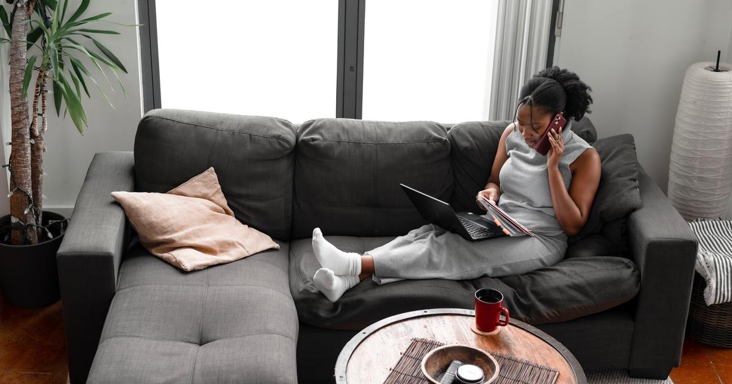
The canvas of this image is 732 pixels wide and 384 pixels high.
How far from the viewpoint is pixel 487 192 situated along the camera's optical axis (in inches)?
104

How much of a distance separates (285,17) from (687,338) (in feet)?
7.64

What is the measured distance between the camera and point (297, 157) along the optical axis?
272 centimetres

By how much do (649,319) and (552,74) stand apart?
3.09 ft

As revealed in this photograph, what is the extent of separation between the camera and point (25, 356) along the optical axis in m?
2.50

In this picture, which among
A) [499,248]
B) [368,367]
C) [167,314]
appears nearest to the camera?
[368,367]

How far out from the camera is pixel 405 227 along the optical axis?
2740 millimetres

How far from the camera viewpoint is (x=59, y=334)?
2646 mm

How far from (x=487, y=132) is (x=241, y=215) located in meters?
1.06

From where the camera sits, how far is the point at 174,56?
333 centimetres

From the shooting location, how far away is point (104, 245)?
213 centimetres

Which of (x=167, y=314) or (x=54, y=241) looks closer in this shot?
(x=167, y=314)

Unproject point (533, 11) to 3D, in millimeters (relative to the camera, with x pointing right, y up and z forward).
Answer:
(793, 857, 3178)

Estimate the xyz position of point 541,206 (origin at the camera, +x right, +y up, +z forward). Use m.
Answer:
(0.66, -0.05, 2.53)

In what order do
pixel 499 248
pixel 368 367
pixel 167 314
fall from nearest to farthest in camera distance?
pixel 368 367 → pixel 167 314 → pixel 499 248

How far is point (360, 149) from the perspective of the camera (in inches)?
106

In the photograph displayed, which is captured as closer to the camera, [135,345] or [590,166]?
[135,345]

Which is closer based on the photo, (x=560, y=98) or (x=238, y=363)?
(x=238, y=363)

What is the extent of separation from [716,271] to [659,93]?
115cm

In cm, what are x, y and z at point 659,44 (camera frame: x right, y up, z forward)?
(142, 72, 325)

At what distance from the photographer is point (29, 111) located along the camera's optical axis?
3.28m

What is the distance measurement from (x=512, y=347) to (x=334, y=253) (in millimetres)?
731

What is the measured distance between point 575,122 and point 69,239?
206 cm
